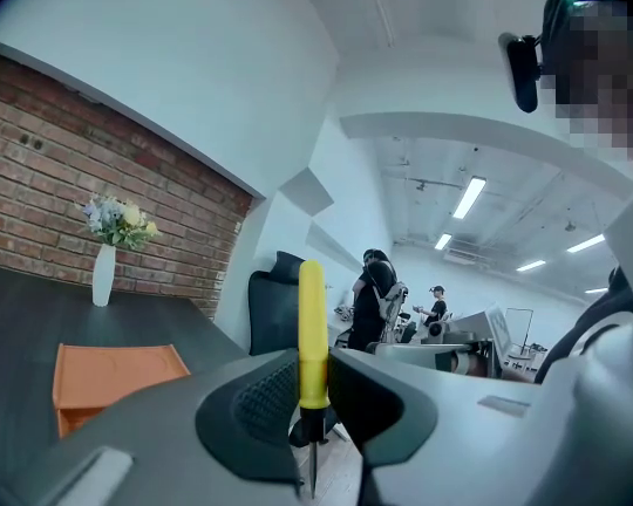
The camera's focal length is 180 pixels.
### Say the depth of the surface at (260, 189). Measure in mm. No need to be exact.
918 millimetres

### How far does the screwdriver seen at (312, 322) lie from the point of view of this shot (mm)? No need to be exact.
100 millimetres

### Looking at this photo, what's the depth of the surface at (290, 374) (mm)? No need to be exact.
81 millimetres

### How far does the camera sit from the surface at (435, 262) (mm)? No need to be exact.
4731 millimetres

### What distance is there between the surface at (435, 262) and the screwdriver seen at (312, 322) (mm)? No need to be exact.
5838 millimetres

